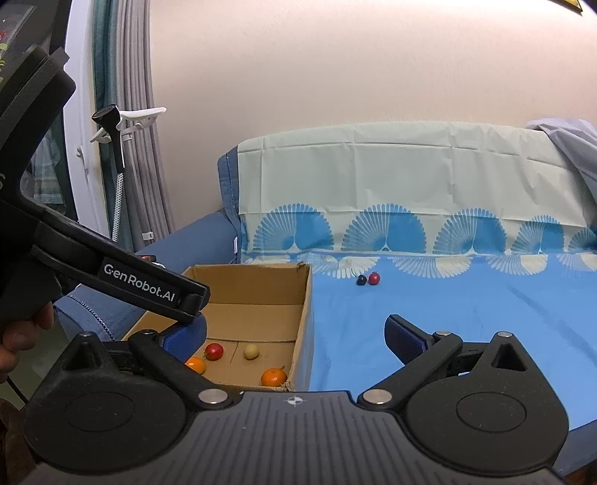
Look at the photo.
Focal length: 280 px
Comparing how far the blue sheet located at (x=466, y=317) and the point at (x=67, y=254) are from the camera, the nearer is the point at (x=67, y=254).
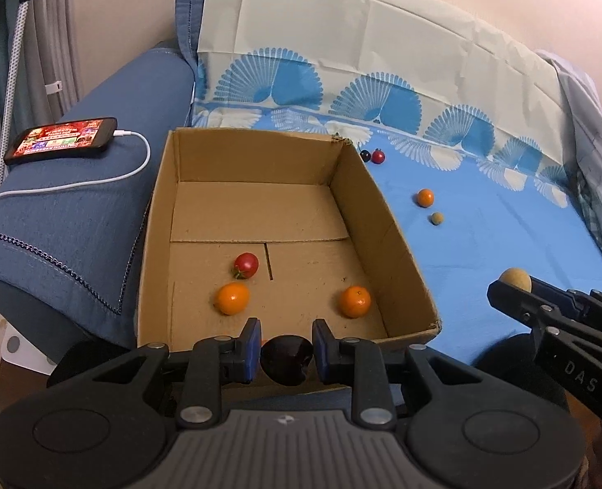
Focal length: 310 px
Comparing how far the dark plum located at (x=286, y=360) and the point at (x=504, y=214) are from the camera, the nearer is the dark plum located at (x=286, y=360).
